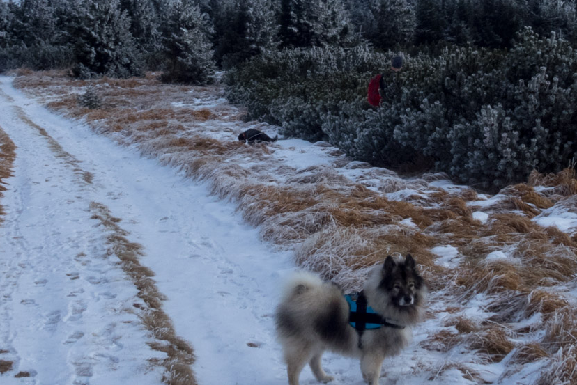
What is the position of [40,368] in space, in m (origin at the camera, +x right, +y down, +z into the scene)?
(-1.90, 1.34, 5.19)

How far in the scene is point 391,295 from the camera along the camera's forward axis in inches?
186

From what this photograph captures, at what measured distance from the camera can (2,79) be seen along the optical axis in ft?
151

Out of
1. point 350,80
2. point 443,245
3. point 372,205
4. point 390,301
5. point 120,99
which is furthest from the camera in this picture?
point 120,99

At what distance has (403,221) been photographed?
8.44 meters

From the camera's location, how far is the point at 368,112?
1341 centimetres

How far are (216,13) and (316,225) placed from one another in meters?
50.6

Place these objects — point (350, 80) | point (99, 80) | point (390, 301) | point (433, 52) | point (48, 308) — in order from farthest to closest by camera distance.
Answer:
point (433, 52), point (99, 80), point (350, 80), point (48, 308), point (390, 301)

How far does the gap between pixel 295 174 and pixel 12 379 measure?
7.09m

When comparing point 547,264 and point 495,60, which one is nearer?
point 547,264

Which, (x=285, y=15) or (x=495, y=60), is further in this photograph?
(x=285, y=15)

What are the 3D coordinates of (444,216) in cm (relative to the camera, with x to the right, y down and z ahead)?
(214, 30, 843)

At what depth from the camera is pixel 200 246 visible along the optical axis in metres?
8.32

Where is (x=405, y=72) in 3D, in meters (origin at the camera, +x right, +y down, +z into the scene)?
(2.60, -2.66, 13.42)

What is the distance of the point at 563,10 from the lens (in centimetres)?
5377

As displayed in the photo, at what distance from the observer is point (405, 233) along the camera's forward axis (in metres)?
7.82

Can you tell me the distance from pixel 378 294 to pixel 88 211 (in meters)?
6.35

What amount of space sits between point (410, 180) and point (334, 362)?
5.65 m

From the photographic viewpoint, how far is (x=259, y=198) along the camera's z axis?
945 centimetres

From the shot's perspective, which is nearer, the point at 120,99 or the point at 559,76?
the point at 559,76

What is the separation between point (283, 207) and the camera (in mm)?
9015

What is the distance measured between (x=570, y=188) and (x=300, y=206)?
3944 mm

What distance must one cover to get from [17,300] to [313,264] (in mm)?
3033
